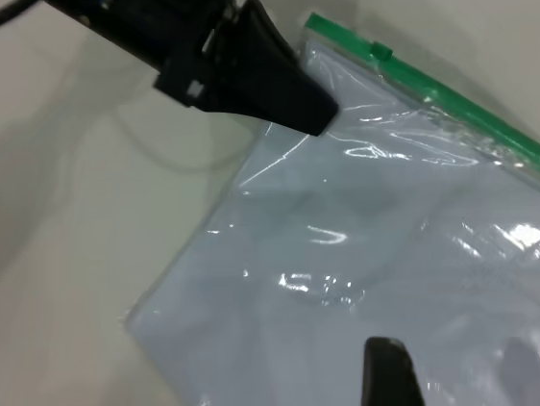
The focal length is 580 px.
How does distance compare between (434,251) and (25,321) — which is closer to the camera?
(434,251)

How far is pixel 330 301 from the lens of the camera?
1.039 feet

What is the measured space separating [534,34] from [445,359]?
171mm

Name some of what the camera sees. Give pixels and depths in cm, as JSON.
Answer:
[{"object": "slider", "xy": [380, 50], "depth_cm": 31.4}]

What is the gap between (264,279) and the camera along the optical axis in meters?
0.339

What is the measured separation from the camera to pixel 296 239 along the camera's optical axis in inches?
13.07

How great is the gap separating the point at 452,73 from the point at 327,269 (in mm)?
125

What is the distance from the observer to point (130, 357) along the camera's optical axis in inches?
14.57

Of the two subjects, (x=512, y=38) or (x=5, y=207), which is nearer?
(x=512, y=38)

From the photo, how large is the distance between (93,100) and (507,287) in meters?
0.304

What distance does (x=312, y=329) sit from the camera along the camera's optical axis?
31.8 centimetres

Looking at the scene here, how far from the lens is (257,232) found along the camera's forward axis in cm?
34.5

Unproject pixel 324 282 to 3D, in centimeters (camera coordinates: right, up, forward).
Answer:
(3.0, -4.4, 32.0)

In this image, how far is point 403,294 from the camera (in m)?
0.300

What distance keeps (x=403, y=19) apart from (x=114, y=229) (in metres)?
0.229

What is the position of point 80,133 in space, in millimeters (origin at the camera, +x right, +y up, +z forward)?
(-140, 51, 434)

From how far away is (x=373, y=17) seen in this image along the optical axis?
1.136ft

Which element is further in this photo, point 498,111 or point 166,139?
point 166,139
